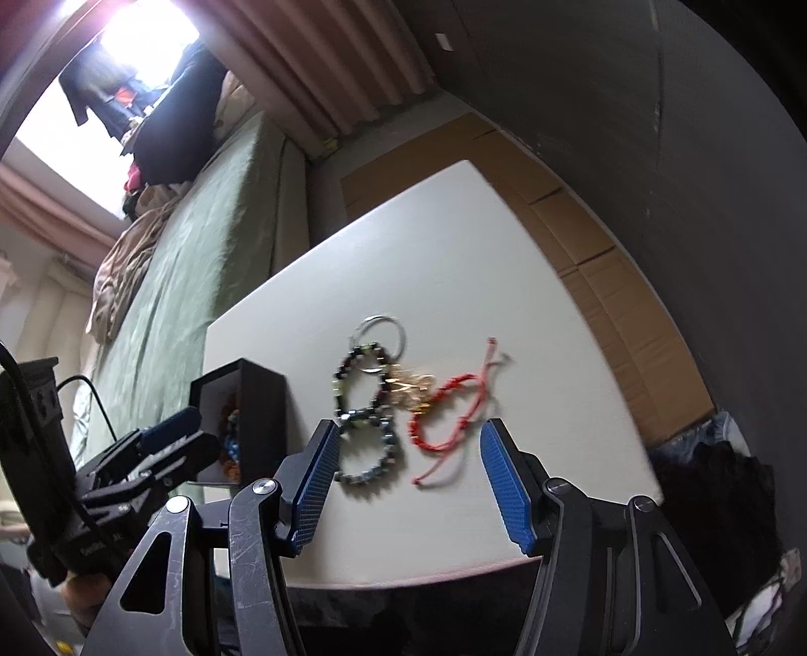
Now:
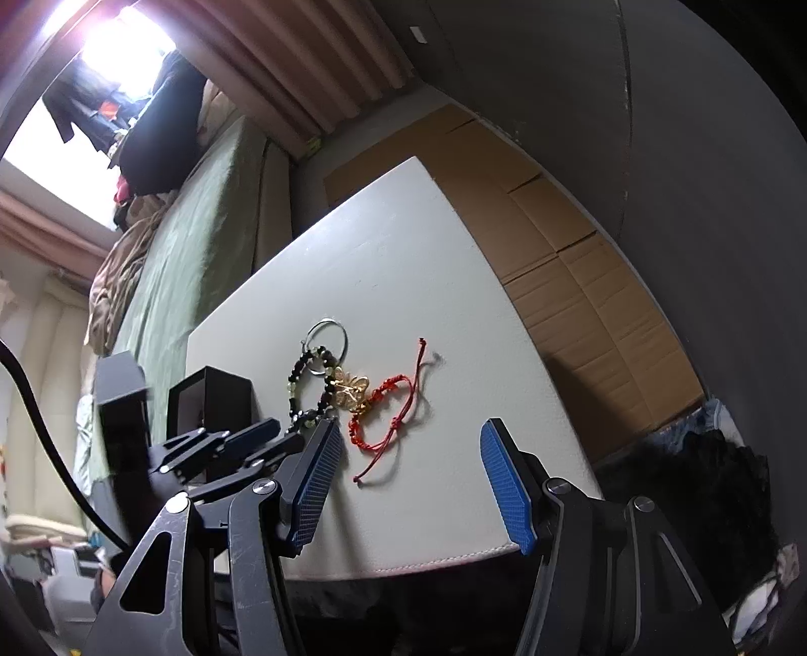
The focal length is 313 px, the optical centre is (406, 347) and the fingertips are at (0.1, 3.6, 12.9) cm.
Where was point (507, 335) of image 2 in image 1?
[575, 339]
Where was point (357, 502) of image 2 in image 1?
[416, 506]
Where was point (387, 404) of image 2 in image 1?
[451, 404]
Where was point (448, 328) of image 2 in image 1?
[516, 329]
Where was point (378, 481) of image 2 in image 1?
[441, 483]
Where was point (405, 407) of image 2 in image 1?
[472, 407]
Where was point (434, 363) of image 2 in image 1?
[503, 362]
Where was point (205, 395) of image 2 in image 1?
[241, 388]
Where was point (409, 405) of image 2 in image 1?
[477, 405]
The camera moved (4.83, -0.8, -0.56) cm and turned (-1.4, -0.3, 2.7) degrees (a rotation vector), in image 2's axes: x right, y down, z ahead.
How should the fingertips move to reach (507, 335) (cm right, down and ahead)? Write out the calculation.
Same point in image 1: (575, 339)
Lens distortion: too large to triangulate
Depth by eye ~ 19.2 cm
Right of the camera ~ 6.4 cm
Down from the camera ~ -0.8 cm
Offset = (right, down, depth) - fingertips = (6.4, -0.8, 19.2) - (0.1, 3.6, 12.9) = (6.3, -4.4, 6.3) cm
Would the fingertips close on that exact spot? no
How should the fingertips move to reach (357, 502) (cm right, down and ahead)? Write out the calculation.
Same point in image 1: (416, 506)
Lens distortion: too large to triangulate
Depth by eye ~ 20.4 cm
Right of the camera ~ -3.5 cm
Down from the camera ~ 11.2 cm
Offset = (right, down, depth) - fingertips = (-3.5, 11.2, 20.4) - (0.1, 3.6, 12.9) = (-3.6, 7.6, 7.5) cm
Would the fingertips close on that exact spot? no
